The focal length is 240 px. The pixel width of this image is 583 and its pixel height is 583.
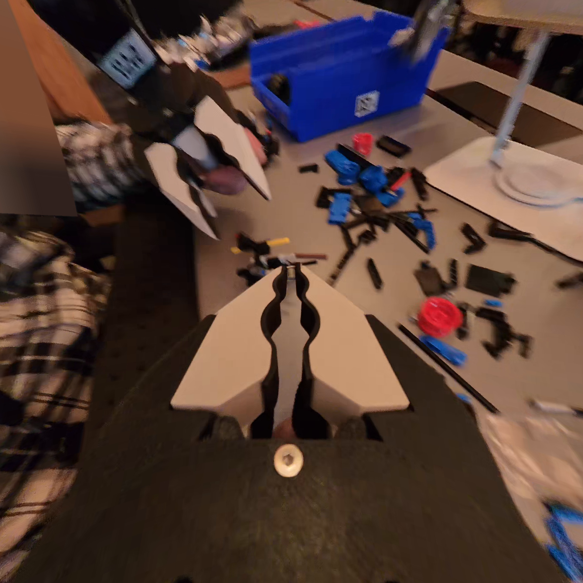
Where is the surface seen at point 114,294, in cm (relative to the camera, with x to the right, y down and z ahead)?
(-19.9, 0.4, 27.4)

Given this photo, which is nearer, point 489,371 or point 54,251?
point 489,371

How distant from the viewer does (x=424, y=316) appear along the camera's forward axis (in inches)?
8.67

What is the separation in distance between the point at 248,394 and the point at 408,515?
4.2 centimetres

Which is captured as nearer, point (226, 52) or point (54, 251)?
point (54, 251)

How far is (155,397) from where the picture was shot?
0.213 feet

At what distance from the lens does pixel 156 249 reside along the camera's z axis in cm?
30.7

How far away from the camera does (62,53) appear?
0.526 m

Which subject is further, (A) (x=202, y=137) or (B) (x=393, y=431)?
(A) (x=202, y=137)

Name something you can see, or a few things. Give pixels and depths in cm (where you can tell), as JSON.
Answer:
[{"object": "assembly", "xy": [261, 252]}, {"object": "red wheel", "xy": [438, 318], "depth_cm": 22.4}]

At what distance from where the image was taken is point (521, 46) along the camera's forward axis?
1880 mm

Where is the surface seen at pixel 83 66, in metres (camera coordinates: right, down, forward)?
(-2.877, -3.121, 3.391)

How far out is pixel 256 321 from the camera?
9.1 centimetres

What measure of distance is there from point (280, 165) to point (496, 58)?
2461 mm

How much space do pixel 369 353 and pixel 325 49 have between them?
2.235 ft

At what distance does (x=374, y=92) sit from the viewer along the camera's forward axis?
0.425 metres

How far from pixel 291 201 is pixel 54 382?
327 mm

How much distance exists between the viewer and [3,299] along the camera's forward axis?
0.205 metres
